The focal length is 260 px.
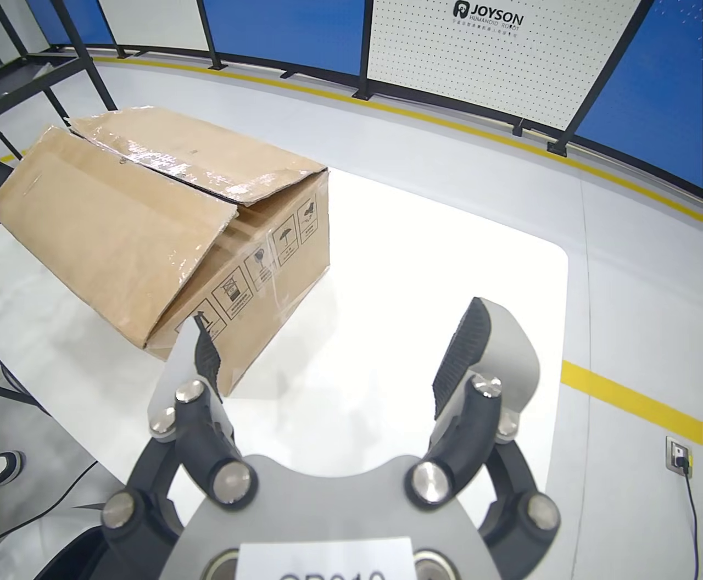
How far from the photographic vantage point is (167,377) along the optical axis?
88 mm

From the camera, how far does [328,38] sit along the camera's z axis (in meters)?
1.889

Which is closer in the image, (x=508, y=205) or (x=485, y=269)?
(x=485, y=269)

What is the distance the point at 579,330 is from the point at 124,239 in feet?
4.628

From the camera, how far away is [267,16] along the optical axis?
6.216 feet

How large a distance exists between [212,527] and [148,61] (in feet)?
12.479

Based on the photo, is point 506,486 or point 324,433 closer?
point 506,486

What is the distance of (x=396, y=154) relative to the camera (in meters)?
1.680

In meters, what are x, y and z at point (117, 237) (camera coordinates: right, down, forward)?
(-0.198, -0.045, 0.225)

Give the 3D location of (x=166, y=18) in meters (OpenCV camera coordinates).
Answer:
(-1.550, -2.375, 2.060)

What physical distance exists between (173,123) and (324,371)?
0.368 metres

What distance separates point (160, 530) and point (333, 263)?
36.6 cm

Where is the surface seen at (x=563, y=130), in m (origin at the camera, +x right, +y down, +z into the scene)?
(1.530, -1.104, 1.708)

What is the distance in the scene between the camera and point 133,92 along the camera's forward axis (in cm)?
200.5

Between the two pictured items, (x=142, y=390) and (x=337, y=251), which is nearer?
(x=142, y=390)

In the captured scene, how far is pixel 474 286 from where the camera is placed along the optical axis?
395 mm

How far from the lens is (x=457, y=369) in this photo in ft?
0.294

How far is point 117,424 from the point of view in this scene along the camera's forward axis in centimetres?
28.4

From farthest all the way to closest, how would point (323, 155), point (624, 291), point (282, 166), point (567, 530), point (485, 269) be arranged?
point (323, 155) > point (624, 291) > point (567, 530) > point (485, 269) > point (282, 166)

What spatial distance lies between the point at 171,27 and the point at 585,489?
3.957 m

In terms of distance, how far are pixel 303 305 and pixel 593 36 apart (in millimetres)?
2245

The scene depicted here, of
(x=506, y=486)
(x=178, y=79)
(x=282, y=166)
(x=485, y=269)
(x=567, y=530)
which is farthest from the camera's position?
(x=178, y=79)

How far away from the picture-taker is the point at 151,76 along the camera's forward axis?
86.78 inches
